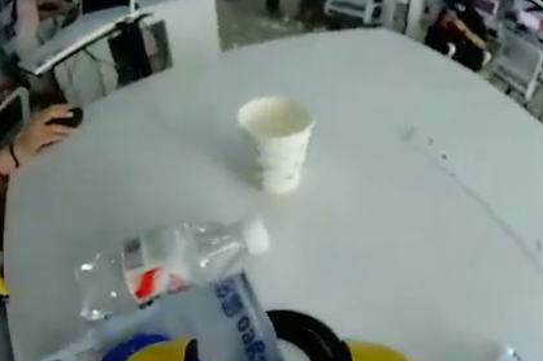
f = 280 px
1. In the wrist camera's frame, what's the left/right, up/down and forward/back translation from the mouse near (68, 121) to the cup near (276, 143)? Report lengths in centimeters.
36.1 cm right, 11.4 cm down and 15.1 cm back.
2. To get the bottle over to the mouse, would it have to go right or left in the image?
Left.
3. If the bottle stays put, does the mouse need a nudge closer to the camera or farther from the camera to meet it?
Closer.
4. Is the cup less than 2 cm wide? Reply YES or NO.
NO.
